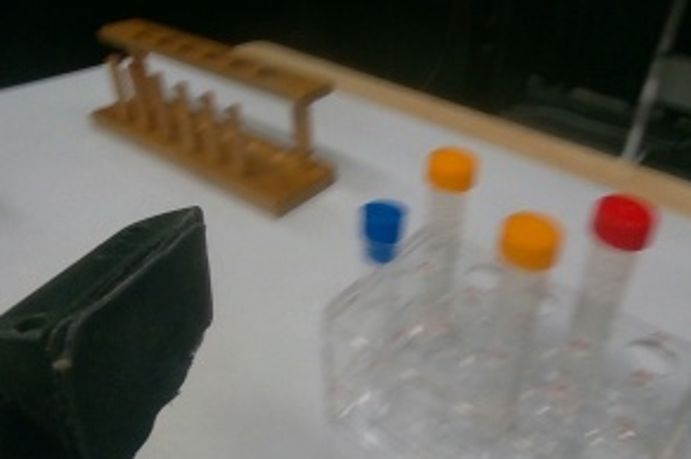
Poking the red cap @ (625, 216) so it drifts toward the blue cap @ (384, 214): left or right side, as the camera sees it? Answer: right
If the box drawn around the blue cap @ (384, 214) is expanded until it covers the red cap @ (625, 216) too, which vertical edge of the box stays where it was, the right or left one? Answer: left
